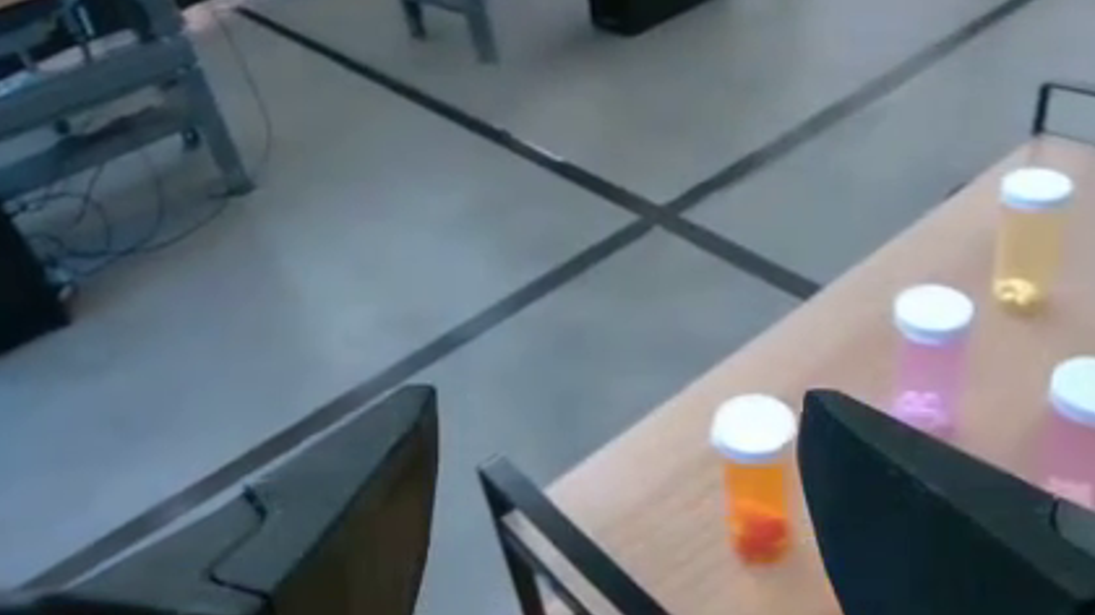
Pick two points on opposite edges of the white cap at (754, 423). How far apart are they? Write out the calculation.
True span ≈ 2.4 cm
Opposite edges: (754, 394), (754, 462)
Apparent span = 462 − 394 = 68 px
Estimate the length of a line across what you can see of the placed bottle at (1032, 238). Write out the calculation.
True span ≈ 6.7 cm
Opposite edges: (1026, 312), (1039, 166)
Apparent span = √((1039 − 1026)² + (312 − 166)²) = 147 px
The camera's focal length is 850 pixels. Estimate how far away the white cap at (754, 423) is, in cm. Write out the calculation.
Distance = focal length × true span ÷ apparent span = 850 × 2.4 ÷ 68 = 30.0 cm
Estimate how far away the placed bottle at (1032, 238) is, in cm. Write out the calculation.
Distance = focal length × true span ÷ apparent span = 850 × 6.7 ÷ 147 = 38.7 cm
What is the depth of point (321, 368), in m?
2.053
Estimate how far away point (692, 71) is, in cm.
308.9
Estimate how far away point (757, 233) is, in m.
2.215
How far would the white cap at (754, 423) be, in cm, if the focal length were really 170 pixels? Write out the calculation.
Distance = focal length × true span ÷ apparent span = 170 × 2.4 ÷ 68 = 6.0 cm
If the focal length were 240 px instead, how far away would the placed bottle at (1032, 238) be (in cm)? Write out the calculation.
Distance = focal length × true span ÷ apparent span = 240 × 6.7 ÷ 147 = 10.9 cm
